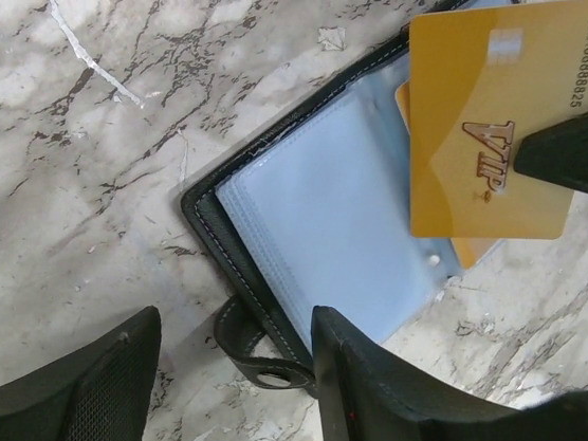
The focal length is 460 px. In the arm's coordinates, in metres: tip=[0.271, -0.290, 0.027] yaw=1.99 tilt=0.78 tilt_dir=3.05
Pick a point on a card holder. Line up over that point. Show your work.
Card holder: pixel (295, 212)
Where the gripper would land: (218, 303)
Gap right in the image ≈ 0.024 m
Gap up in the image ≈ 0.032 m
Image right, in the arm's axes = (cos(yaw), sin(yaw)) = (cos(1.99), sin(1.99)) = (-0.407, 0.913)
Image up, in the arm's axes = (-sin(yaw), cos(yaw)) = (-0.913, -0.407)
Move = gap right · image right + gap up · image up = 0.024 · (-0.407, 0.913) + 0.032 · (-0.913, -0.407) = (-0.039, 0.009) m
Goal = tip + move = (0.271, -0.290) + (-0.039, 0.009) = (0.232, -0.281) m
Length of the move = √((-0.039)² + 0.009²) = 0.040 m
Lined up before the move (within 0.02 m)? 0.040 ≥ 0.02, so no
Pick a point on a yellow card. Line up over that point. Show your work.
Yellow card: pixel (513, 62)
Where the gripper would land: (218, 303)
Gap right in the image ≈ 0.075 m
Gap up in the image ≈ 0.078 m
Image right, in the arm's axes = (cos(yaw), sin(yaw)) = (cos(1.99), sin(1.99)) = (-0.407, 0.913)
Image up, in the arm's axes = (-sin(yaw), cos(yaw)) = (-0.913, -0.407)
Move = gap right · image right + gap up · image up = 0.075 · (-0.407, 0.913) + 0.078 · (-0.913, -0.407) = (-0.102, 0.037) m
Goal = tip + move = (0.271, -0.290) + (-0.102, 0.037) = (0.169, -0.253) m
Length of the move = √((-0.102)² + 0.037²) = 0.109 m
Lined up before the move (within 0.02 m)? 0.109 ≥ 0.02, so no
